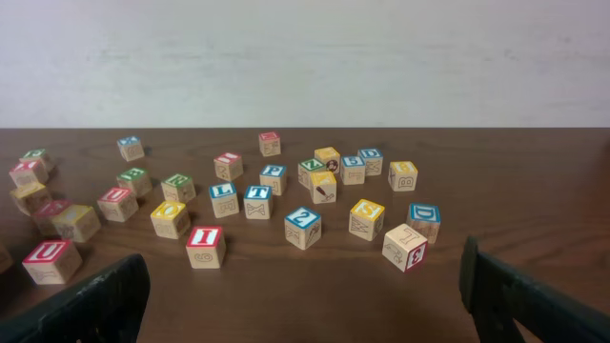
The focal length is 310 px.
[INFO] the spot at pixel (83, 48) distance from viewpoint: 566mm
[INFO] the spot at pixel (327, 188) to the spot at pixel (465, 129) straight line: 378mm
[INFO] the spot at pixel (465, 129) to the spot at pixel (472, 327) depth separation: 356mm
